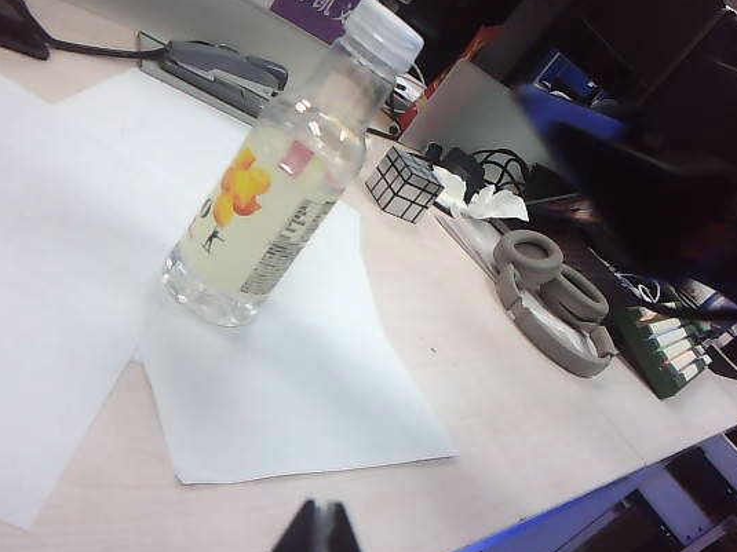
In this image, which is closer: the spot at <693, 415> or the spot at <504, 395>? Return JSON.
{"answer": "spot at <504, 395>"}
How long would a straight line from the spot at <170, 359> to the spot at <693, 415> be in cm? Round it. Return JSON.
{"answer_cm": 80}
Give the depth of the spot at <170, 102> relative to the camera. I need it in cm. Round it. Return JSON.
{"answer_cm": 58}
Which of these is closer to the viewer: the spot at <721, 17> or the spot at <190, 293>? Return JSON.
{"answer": "spot at <190, 293>"}
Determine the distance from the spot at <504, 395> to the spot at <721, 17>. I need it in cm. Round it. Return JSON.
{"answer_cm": 91}
